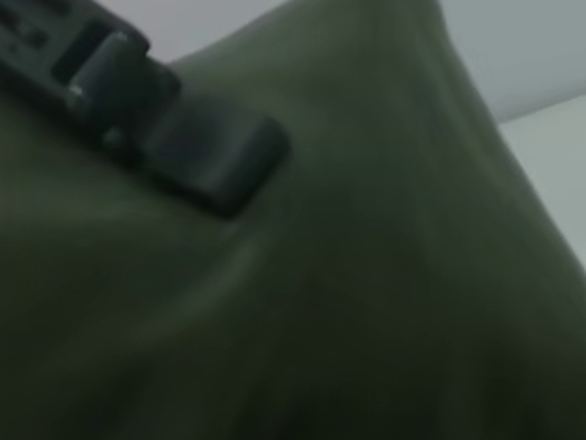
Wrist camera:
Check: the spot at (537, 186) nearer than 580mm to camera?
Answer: No
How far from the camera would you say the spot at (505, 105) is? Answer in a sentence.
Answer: I'd say 1096mm.
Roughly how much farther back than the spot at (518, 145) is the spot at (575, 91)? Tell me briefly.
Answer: Roughly 163mm farther from the camera.
